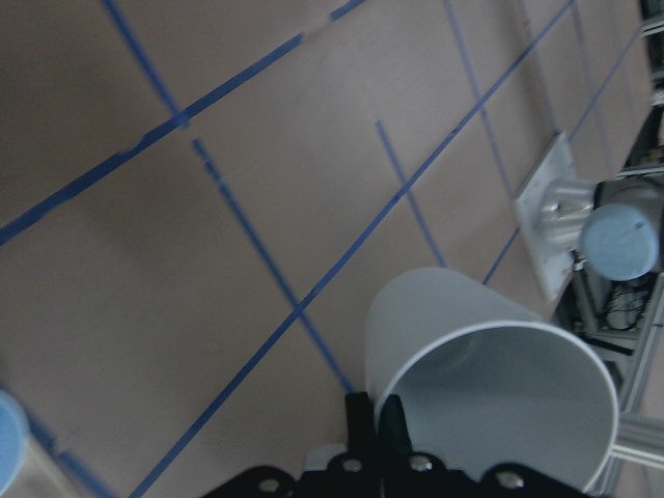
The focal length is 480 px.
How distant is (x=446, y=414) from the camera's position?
8.57 inches

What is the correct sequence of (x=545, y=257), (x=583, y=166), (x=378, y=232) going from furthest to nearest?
(x=583, y=166)
(x=545, y=257)
(x=378, y=232)

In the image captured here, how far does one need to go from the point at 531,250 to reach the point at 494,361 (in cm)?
78.3

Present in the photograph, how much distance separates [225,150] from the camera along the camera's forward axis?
19.09 inches

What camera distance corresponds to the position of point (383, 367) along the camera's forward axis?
157 mm

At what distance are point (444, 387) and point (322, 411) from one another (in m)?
0.373

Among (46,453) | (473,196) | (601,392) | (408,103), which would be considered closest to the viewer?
(601,392)

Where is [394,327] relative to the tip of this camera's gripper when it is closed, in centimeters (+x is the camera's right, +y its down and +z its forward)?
(0.9, -3.0, 1.2)

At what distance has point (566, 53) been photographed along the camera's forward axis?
1.059 meters

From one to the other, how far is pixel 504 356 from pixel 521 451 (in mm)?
40

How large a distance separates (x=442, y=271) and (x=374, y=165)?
0.440 m

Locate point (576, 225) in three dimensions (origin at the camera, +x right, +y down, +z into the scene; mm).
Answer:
(463, -49, 923)

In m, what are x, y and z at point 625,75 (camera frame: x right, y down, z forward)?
(0.808, -0.490, 1.334)

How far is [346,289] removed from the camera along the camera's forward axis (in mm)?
601

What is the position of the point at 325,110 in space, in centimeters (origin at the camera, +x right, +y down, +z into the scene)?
(-1.2, -16.9, 57.8)

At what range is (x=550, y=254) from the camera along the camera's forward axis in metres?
0.984

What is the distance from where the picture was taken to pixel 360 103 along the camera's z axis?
2.033ft

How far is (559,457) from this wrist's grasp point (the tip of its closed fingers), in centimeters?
7.2

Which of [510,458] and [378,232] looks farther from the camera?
[378,232]

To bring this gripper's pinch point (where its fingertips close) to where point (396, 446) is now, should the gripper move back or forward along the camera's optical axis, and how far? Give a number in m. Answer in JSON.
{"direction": "back", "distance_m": 0.036}

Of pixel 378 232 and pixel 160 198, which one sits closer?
pixel 160 198

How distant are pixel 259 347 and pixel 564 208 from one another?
700mm

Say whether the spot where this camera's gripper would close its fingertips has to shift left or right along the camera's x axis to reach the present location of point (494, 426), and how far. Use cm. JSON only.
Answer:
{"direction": "right", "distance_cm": 5.4}

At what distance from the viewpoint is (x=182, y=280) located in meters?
0.453

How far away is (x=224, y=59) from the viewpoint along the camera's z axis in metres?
0.484

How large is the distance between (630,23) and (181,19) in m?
1.406

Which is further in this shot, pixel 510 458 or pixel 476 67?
pixel 476 67
